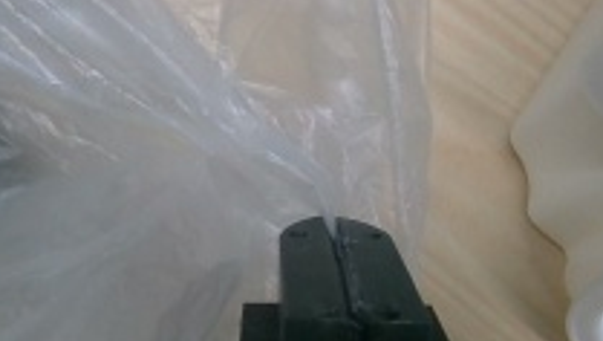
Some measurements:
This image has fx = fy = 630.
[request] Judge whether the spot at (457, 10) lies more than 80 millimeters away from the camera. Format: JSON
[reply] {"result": true}
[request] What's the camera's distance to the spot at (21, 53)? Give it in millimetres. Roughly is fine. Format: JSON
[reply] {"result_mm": 143}
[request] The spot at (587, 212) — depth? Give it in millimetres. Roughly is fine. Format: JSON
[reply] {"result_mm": 144}
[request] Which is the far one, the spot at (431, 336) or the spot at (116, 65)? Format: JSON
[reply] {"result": "spot at (116, 65)"}
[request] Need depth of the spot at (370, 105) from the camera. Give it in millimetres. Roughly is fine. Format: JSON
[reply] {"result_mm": 165}
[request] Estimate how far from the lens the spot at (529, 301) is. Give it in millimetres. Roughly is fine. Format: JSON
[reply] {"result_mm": 158}
